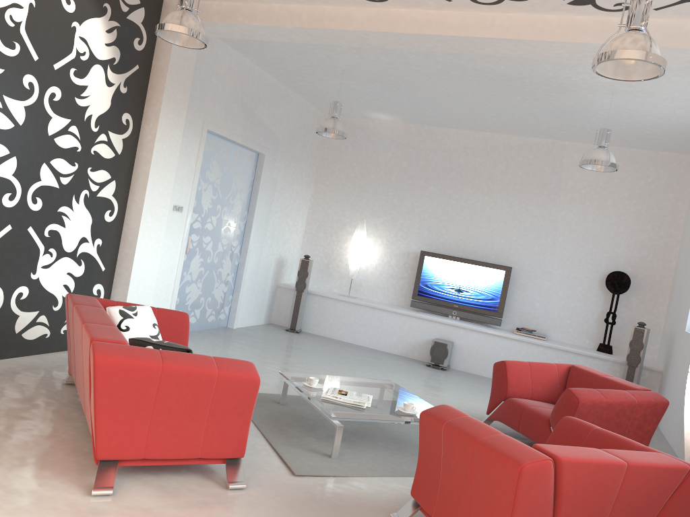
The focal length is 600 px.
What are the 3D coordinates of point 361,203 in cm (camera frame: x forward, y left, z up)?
(966, -27, 89)

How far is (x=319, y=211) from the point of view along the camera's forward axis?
9905 millimetres

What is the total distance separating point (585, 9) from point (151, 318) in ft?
13.0

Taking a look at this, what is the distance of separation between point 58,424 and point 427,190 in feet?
21.8

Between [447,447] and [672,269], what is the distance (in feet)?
21.1

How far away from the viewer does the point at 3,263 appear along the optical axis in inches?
188

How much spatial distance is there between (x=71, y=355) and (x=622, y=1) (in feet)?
15.1

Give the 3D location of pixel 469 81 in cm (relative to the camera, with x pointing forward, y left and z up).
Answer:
(666, -139, 198)

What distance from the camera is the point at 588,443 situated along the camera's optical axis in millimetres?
3377

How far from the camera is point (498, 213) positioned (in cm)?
891

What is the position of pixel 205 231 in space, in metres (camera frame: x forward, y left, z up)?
(7.46, 1.75, 0.33)

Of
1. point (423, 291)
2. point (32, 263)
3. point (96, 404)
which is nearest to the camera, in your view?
point (96, 404)

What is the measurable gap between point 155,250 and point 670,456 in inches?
194

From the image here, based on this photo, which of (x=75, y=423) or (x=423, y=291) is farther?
(x=423, y=291)

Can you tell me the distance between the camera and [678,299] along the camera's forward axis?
24.3 feet

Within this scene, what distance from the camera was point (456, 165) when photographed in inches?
360

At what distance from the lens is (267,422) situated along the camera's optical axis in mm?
4575

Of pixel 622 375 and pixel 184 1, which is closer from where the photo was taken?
pixel 184 1

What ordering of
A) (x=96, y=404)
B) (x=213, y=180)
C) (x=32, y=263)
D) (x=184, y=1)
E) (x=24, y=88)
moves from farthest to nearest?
1. (x=213, y=180)
2. (x=32, y=263)
3. (x=24, y=88)
4. (x=184, y=1)
5. (x=96, y=404)

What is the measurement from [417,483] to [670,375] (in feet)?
16.5

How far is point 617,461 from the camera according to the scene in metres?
2.67

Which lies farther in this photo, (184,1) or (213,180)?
(213,180)

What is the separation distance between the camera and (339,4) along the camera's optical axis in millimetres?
5200
